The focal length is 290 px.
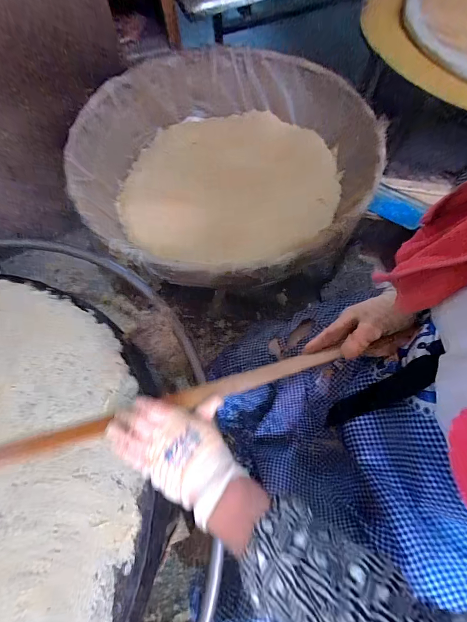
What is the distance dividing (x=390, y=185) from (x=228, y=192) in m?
0.448

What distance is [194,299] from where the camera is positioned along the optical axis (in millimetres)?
974

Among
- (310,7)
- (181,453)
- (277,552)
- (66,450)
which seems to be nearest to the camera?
(277,552)

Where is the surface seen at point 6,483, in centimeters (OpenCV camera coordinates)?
(-28.0, 21.3, 35.9)

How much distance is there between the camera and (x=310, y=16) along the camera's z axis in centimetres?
112.0

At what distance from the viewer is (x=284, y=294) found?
1.015 metres

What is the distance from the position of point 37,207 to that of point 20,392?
0.864 m

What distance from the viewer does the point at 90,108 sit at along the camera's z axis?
31.08 inches

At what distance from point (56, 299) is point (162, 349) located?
54.1 centimetres

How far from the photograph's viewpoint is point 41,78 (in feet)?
2.474

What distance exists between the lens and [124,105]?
2.685 ft

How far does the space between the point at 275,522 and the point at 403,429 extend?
0.202 metres

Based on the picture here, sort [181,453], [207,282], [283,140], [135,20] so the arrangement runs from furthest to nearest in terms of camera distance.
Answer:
[135,20] → [283,140] → [207,282] → [181,453]

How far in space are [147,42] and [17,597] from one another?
121.4 cm

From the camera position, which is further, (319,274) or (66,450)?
(319,274)

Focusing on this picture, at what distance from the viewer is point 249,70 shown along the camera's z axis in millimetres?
849

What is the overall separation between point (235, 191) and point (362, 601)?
2.867 ft

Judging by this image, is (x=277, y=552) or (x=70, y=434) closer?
(x=277, y=552)

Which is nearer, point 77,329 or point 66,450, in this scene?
point 66,450

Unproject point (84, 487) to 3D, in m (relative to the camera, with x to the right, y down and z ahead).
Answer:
(-0.182, 0.216, 0.356)

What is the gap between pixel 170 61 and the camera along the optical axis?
84.8cm

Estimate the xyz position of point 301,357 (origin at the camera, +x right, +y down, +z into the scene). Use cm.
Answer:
(9.3, 6.4, 39.8)

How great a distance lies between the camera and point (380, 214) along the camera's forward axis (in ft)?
2.343
